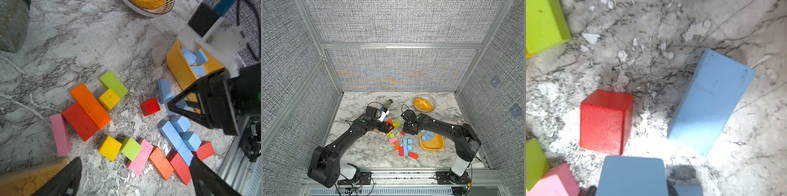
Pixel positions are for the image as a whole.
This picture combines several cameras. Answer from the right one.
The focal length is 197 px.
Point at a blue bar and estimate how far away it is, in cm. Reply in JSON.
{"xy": [708, 100], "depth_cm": 12.2}
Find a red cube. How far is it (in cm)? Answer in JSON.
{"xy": [605, 122], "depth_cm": 12.4}
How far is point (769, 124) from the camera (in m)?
0.131
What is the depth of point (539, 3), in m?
0.131
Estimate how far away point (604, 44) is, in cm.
14.4
